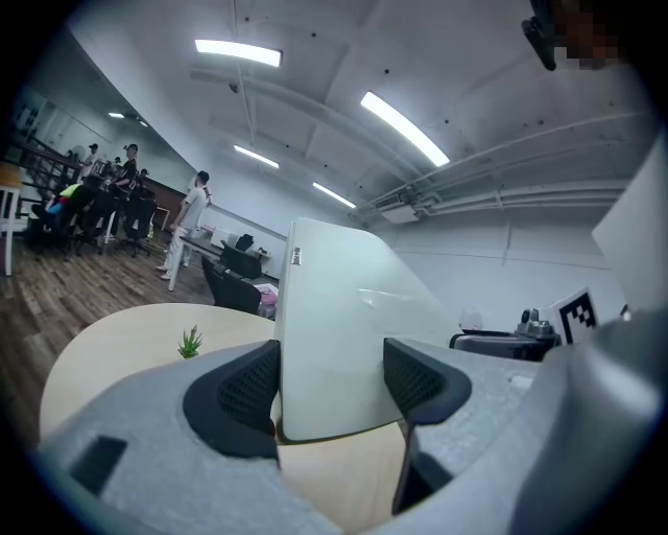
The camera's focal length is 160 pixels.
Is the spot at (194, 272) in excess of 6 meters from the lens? No
